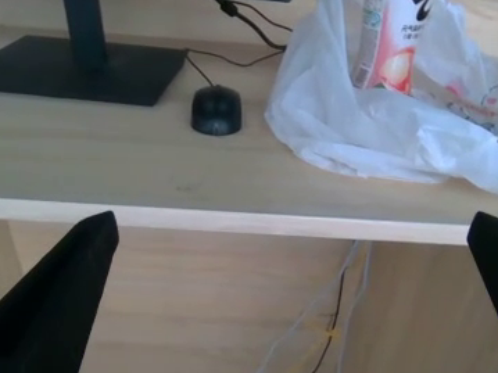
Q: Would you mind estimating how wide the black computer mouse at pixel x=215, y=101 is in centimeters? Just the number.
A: 4.9
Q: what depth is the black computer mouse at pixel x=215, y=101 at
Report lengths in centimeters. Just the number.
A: 46.0
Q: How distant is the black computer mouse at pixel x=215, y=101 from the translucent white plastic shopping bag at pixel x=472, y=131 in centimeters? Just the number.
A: 24.4
